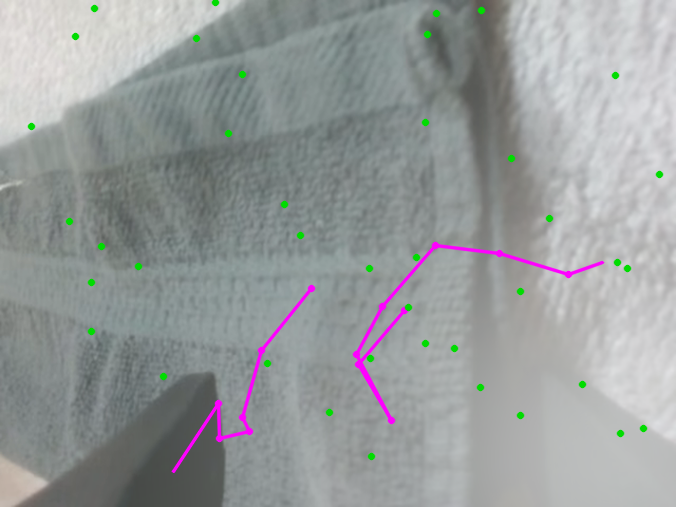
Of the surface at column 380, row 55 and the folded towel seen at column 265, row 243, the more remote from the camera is the folded towel seen at column 265, row 243.
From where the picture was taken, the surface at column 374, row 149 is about 117 millimetres away.
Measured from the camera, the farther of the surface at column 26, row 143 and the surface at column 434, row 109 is the surface at column 26, row 143.
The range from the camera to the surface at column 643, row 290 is 101 millimetres.
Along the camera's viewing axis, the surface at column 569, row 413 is 90 millimetres out.
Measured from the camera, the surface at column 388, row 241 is 118 millimetres away.
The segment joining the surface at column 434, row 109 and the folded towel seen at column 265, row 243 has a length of 54 millimetres.
